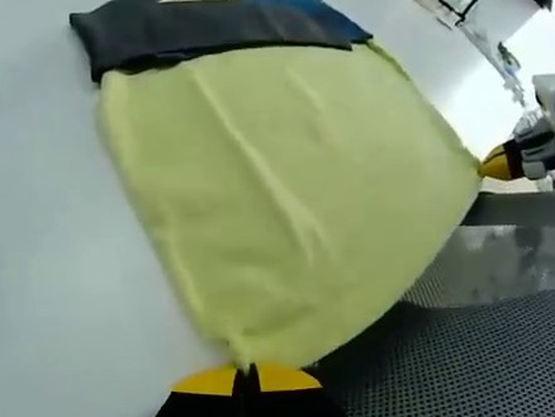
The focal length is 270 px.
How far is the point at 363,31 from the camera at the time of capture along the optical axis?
1.043 feet

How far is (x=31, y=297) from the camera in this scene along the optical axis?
3.71 inches

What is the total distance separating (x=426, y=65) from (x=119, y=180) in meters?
0.505

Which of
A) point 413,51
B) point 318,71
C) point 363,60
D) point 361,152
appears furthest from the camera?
point 413,51

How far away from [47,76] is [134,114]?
11.4 centimetres

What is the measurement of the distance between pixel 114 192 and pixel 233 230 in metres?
0.073

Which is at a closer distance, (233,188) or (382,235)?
(233,188)

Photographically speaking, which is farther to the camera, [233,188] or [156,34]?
[156,34]

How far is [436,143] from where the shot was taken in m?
0.266

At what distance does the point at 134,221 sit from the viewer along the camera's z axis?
13.2cm

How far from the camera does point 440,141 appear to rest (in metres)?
0.273

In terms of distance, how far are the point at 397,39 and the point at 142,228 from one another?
0.506m

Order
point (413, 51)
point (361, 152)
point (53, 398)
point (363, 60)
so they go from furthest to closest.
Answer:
point (413, 51), point (363, 60), point (361, 152), point (53, 398)

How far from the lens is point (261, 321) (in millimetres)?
133

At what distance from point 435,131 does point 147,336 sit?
1.134 feet

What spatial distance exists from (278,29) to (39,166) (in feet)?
0.848

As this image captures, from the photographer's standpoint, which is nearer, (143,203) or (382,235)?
(143,203)

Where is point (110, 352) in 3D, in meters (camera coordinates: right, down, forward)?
(-0.083, 0.070, 0.101)

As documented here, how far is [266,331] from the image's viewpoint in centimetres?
13.2

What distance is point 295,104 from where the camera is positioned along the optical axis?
0.205 meters

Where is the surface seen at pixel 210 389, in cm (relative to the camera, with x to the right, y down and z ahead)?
(-2.2, 6.3, 7.7)

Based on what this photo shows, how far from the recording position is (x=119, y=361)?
0.101 metres

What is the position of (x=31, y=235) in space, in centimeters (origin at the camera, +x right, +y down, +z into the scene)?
(-14.1, 1.0, 10.6)
